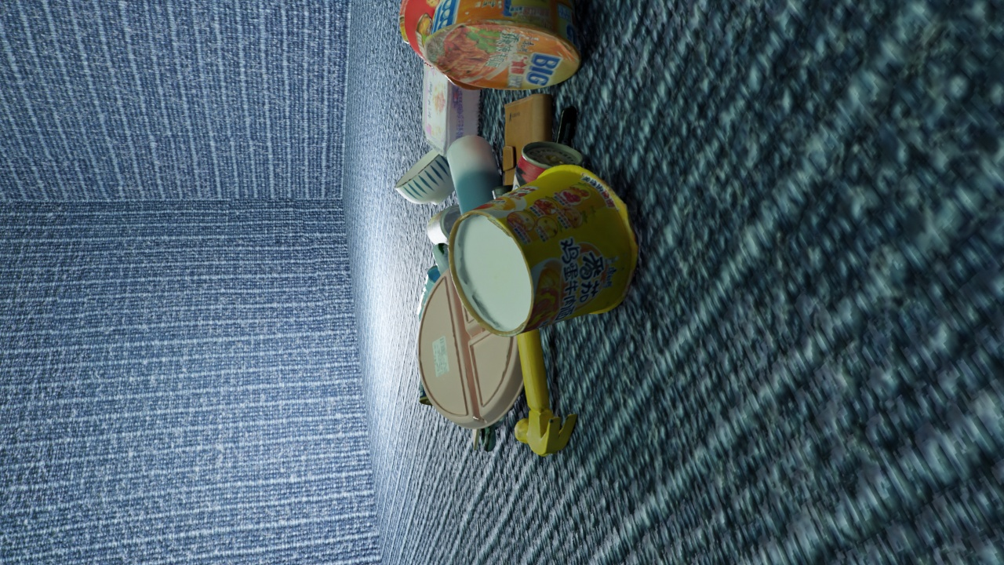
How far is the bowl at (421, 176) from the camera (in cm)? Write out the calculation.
Opposite edges: (404, 198), (445, 159)
True span ≈ 9.3 cm
Span in the image = sqrt((445 - 404)^2 + (198 - 159)^2) = 57 px
Focal length ≈ 720 px
Depth = focal length * true span / span in the image = 720 * 9.3 / 57 = 117.5 cm
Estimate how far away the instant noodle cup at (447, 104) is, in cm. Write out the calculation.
Opposite edges: (444, 75), (441, 154)
True span ≈ 12.1 cm
Span in the image = sqrt((444 - 441)^2 + (154 - 75)^2) = 79 px
Depth = focal length * true span / span in the image = 720 * 12.1 / 79 = 110.3 cm
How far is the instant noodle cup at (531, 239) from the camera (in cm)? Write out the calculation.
Opposite edges: (452, 278), (631, 224)
True span ≈ 15.9 cm
Span in the image = sqrt((631 - 452)^2 + (278 - 224)^2) = 187 px
Depth = focal length * true span / span in the image = 720 * 15.9 / 187 = 61.2 cm
